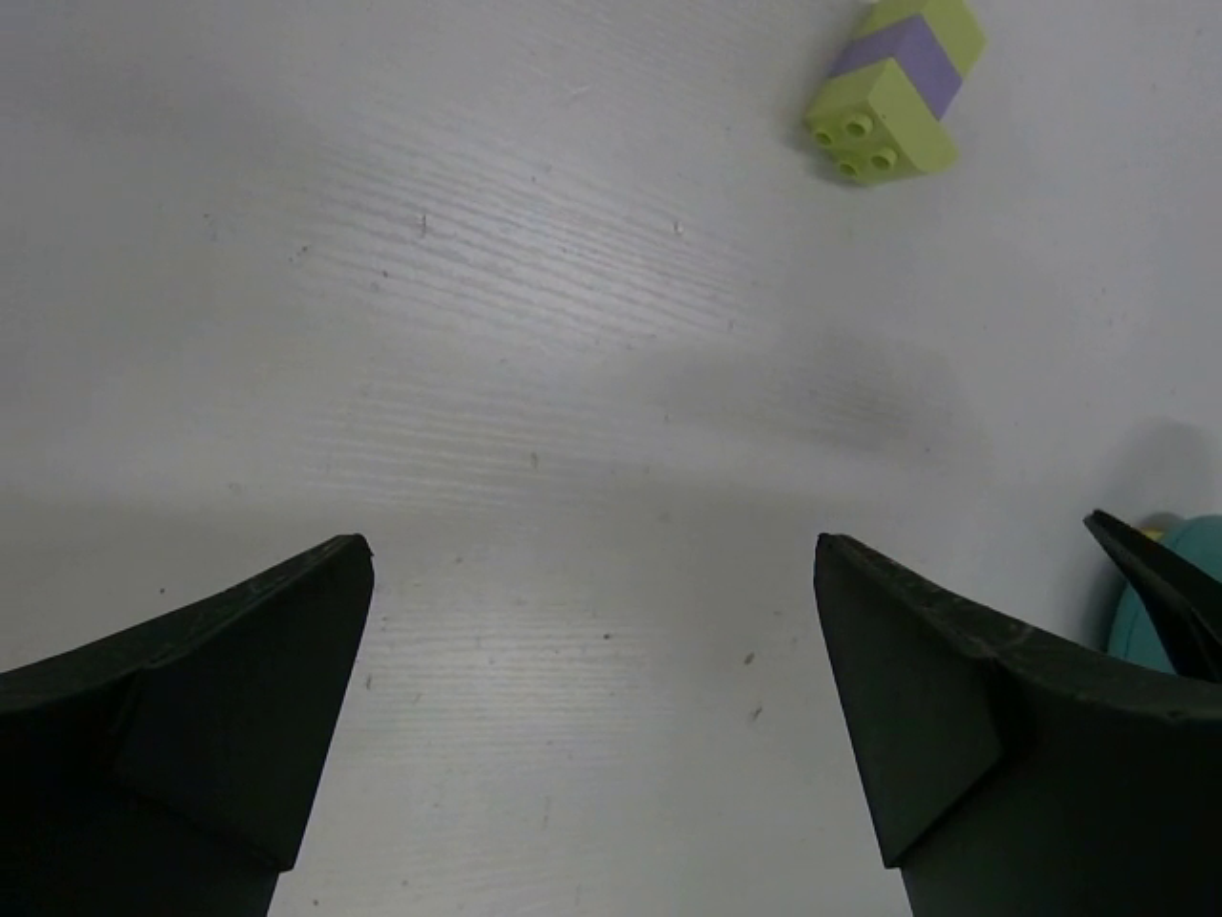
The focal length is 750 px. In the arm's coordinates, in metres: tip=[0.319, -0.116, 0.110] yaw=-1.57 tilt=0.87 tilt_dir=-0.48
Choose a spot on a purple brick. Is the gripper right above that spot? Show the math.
Purple brick: at (909, 39)
Where the gripper would land: (449, 481)
Offset right in the picture ≈ 0.155 m
Offset up in the picture ≈ 0.146 m
Picture right, in the arm's axes = (cos(yaw), sin(yaw)) = (cos(-1.57), sin(-1.57)) = (0.001, -1.000)
Picture up, in the arm's axes = (-sin(yaw), cos(yaw)) = (1.000, 0.001)
Move = offset right × picture right + offset up × picture up = 0.155 × (0.001, -1.000) + 0.146 × (1.000, 0.001) = (0.146, -0.155) m
Goal = tip + move = (0.319, -0.116) + (0.146, -0.155) = (0.465, -0.271) m
Length of the move = √(0.146² + (-0.155)²) = 0.213 m
Lined up (within 0.02 m)? 0.213 ≥ 0.02, so no
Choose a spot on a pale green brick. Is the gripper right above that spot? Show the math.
Pale green brick: at (871, 123)
Where the gripper would land: (449, 481)
Offset right in the picture ≈ 0.144 m
Offset up in the picture ≈ 0.119 m
Picture right, in the arm's axes = (cos(yaw), sin(yaw)) = (cos(-1.57), sin(-1.57)) = (0.001, -1.000)
Picture up, in the arm's axes = (-sin(yaw), cos(yaw)) = (1.000, 0.001)
Move = offset right × picture right + offset up × picture up = 0.144 × (0.001, -1.000) + 0.119 × (1.000, 0.001) = (0.119, -0.144) m
Goal = tip + move = (0.319, -0.116) + (0.119, -0.144) = (0.438, -0.260) m
Length of the move = √(0.119² + (-0.144)²) = 0.187 m
Lined up (within 0.02 m)? 0.187 ≥ 0.02, so no
